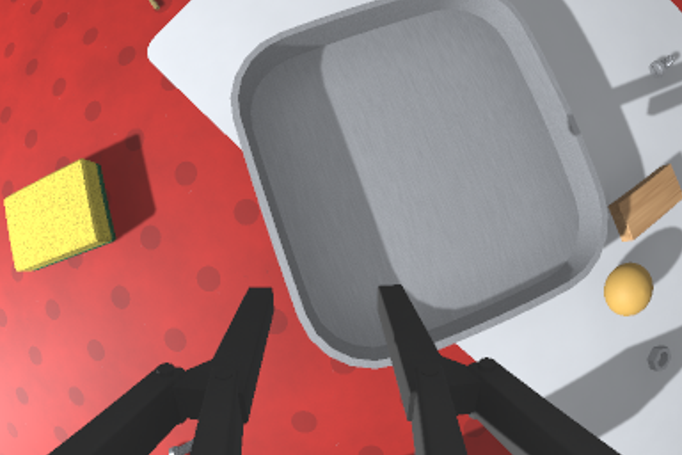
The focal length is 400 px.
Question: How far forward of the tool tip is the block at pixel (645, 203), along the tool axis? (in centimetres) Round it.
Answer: Approximately 10 centimetres

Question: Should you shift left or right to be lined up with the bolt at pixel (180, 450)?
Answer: Left

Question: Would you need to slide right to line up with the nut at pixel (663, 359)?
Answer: Yes

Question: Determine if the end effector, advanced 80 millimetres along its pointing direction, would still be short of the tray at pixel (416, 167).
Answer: Yes

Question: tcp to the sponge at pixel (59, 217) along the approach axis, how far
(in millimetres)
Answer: Approximately 124 millimetres

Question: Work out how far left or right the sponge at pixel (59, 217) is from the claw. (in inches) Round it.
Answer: Left by 8 inches

